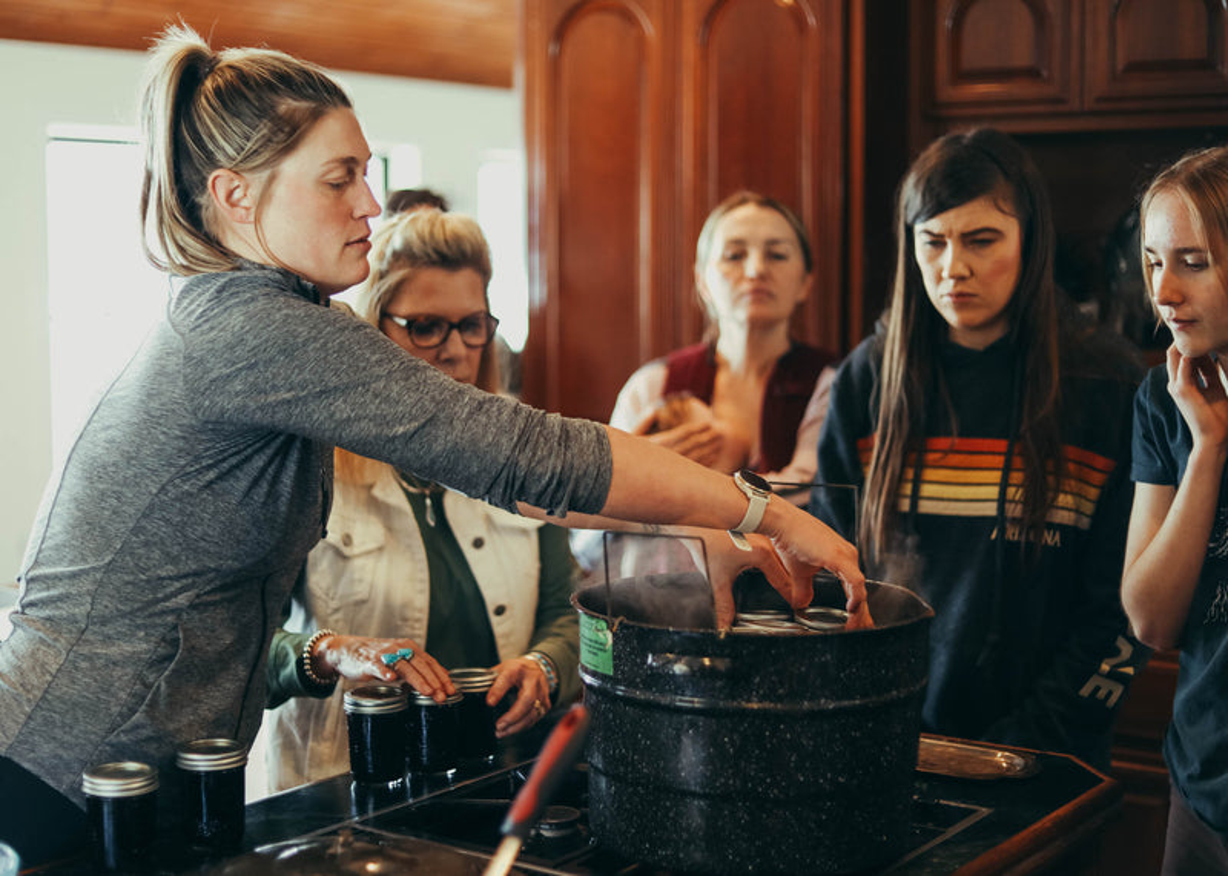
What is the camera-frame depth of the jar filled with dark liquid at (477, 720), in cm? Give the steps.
Opposite edges: (472, 667), (482, 760)
Physical size parallel to the image plane ~ 10.4 cm
Size in the image = sqrt((482 - 472)**2 + (760 - 667)**2) = 94 px
Focal length ~ 1280 px
Depth = focal length * physical size / size in the image = 1280 * 10.4 / 94 = 141.6 cm
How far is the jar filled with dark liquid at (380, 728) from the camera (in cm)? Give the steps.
Opposite edges: (376, 684), (376, 784)
Physical size parallel to the image plane ~ 10.4 cm
Size in the image = 784 - 684 = 100 px
Depth = focal length * physical size / size in the image = 1280 * 10.4 / 100 = 133.1 cm
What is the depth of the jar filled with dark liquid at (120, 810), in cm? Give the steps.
Opposite edges: (120, 761), (120, 872)
Physical size parallel to the image plane ~ 9.4 cm
Size in the image = 872 - 761 = 111 px
Depth = focal length * physical size / size in the image = 1280 * 9.4 / 111 = 108.4 cm
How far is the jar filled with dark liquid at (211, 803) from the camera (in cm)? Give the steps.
Opposite edges: (211, 738), (211, 853)
Physical size parallel to the image plane ~ 10.2 cm
Size in the image = 853 - 738 = 115 px
Depth = focal length * physical size / size in the image = 1280 * 10.2 / 115 = 113.5 cm
